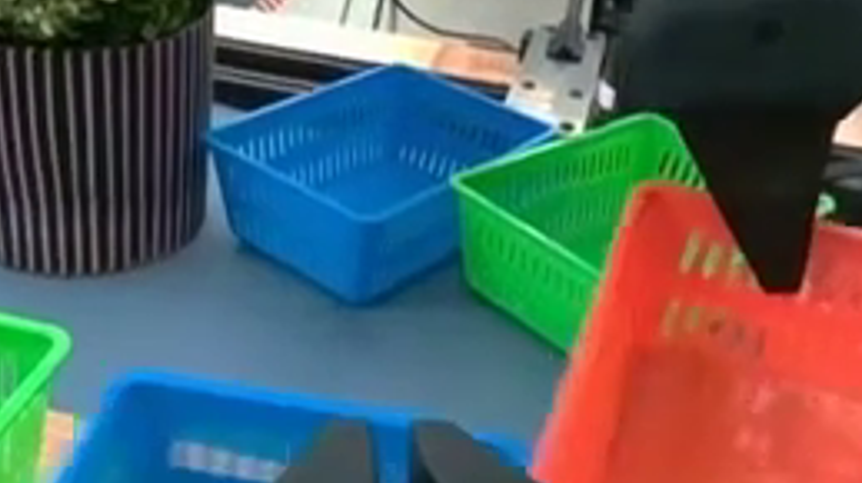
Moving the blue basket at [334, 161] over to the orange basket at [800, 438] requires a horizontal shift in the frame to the right.
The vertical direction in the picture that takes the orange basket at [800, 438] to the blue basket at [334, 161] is up.
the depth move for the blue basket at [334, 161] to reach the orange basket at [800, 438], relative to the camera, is closer
